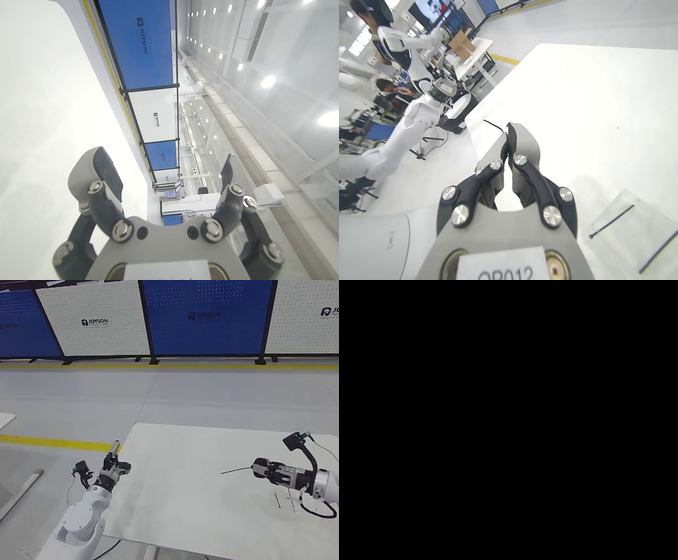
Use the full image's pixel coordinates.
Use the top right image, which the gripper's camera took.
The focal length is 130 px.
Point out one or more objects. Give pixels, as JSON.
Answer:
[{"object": "clear sheet", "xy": [636, 211]}]

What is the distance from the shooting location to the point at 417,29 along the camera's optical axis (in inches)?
150.13

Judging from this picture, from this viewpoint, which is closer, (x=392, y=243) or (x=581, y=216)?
(x=581, y=216)

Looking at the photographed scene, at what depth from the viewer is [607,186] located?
0.23m

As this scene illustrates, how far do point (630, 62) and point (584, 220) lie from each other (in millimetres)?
406

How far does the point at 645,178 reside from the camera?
0.699 feet

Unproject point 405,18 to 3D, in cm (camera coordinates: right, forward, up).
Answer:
(-328.4, 364.5, 357.5)

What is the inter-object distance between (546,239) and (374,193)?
16.592ft

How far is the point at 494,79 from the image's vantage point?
2.15 meters

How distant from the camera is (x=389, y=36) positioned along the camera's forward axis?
3.474 feet

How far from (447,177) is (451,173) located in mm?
98

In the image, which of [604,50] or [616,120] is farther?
[604,50]

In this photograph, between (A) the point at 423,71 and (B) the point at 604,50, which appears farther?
(A) the point at 423,71

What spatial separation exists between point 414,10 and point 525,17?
353.9 centimetres

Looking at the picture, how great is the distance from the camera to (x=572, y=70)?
414mm

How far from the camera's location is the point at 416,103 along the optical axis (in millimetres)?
422

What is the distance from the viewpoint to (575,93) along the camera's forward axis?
0.37 meters

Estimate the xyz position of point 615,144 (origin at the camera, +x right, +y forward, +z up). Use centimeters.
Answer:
(22.5, 25.8, -2.3)
